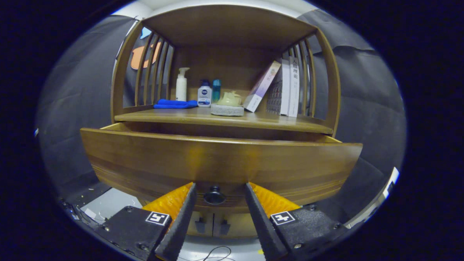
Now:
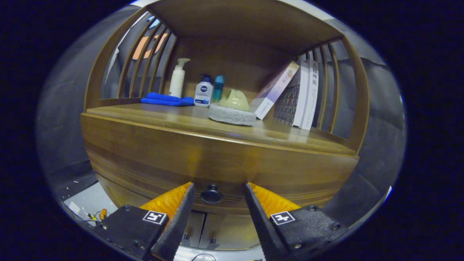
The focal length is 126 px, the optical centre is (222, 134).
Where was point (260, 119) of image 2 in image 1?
[252, 111]
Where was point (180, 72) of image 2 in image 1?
[182, 80]
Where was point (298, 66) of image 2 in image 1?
[280, 64]
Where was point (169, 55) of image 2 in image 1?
[171, 65]
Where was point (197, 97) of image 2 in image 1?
[200, 99]
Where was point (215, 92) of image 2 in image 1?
[214, 93]
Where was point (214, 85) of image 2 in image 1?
[212, 88]
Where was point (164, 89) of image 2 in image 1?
[170, 95]
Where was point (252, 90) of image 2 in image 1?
[245, 89]
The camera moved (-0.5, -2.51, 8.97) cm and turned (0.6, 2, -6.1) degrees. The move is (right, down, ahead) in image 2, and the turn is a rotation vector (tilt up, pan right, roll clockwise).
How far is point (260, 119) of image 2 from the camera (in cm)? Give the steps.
In image 1: (252, 111)
Lens distortion: small
Without the rotation = (252, 111) rotated by (-0.6, -2, 6.1) degrees = (250, 116)
Shift in x = 250 - 260 = -10 px
Pixels from centre = 250 - 222 = 28 px
Depth = (focal length * move right - pixels from centre * move ahead) / shift = (126 * (-0.5) - 28 * 8.97) / (-10) = (-63 - 251.16) / (-10) = -314.16 / (-10) = 31.4 cm
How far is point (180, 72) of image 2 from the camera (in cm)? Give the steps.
In image 1: (182, 80)
Lens distortion: too large to triangulate
Estimated depth ~ 37.3 cm
